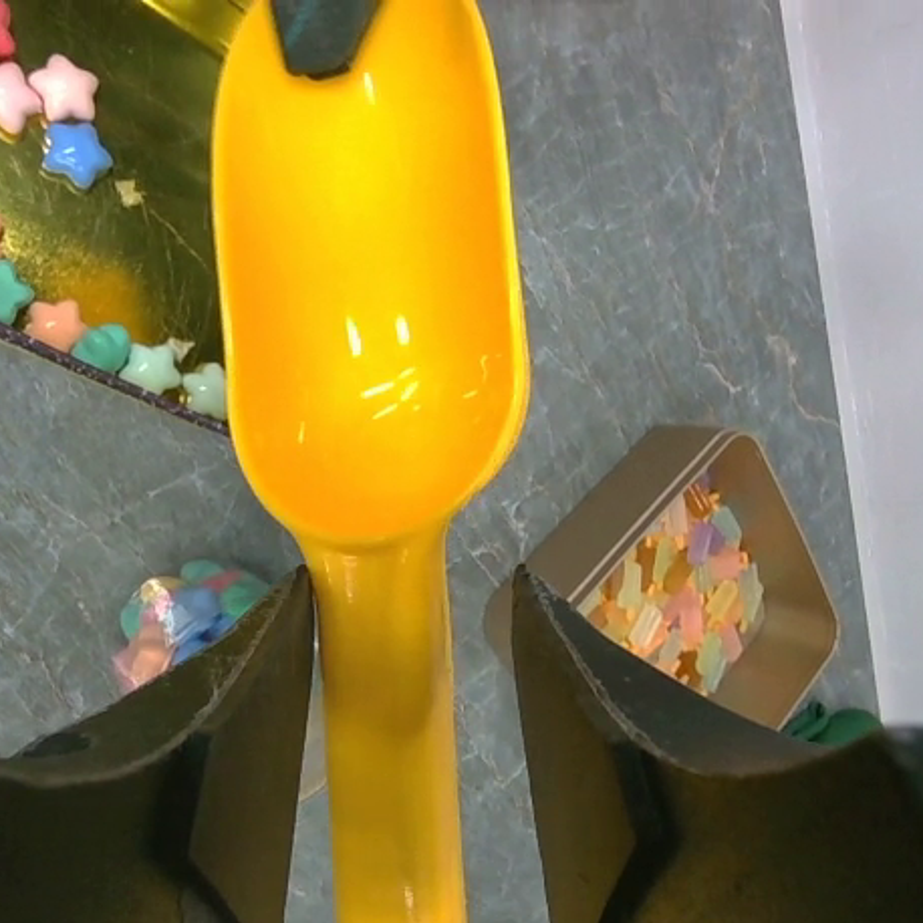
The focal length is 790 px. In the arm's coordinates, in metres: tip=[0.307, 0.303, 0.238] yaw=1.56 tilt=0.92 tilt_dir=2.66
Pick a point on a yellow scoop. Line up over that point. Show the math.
Yellow scoop: pixel (363, 222)
Going straight down, the gripper lands at: (415, 595)
Offset right in the image ≈ -0.002 m
Offset up in the image ≈ 0.072 m
Image right, in the arm's axes = (cos(yaw), sin(yaw)) = (cos(1.56), sin(1.56)) = (0.011, 1.000)
Image up, in the arm's axes = (-sin(yaw), cos(yaw)) = (-1.000, 0.011)
Move = offset right · image right + offset up · image up = -0.002 · (0.011, 1.000) + 0.072 · (-1.000, 0.011) = (-0.072, -0.001) m
New position = tip + move = (0.307, 0.303) + (-0.072, -0.001) = (0.235, 0.302) m
Distance to move = √((-0.072)² + (-0.001)²) = 0.072 m
Lined up before the move (within 0.02 m)? 0.072 ≥ 0.02, so no
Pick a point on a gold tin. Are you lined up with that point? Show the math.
Gold tin: pixel (766, 684)
Going straight down, the gripper lands at: (415, 595)
Offset right in the image ≈ 0.381 m
Offset up in the image ≈ -0.138 m
Image right, in the arm's axes = (cos(yaw), sin(yaw)) = (cos(1.56), sin(1.56)) = (0.011, 1.000)
Image up, in the arm's axes = (-sin(yaw), cos(yaw)) = (-1.000, 0.011)
Move = offset right · image right + offset up · image up = 0.381 · (0.011, 1.000) + (-0.138) · (-1.000, 0.011) = (0.142, 0.379) m
New position = tip + move = (0.307, 0.303) + (0.142, 0.379) = (0.449, 0.682) m
Distance to move = √(0.142² + 0.379²) = 0.405 m
Lined up (within 0.02 m)? 0.405 ≥ 0.02, so no
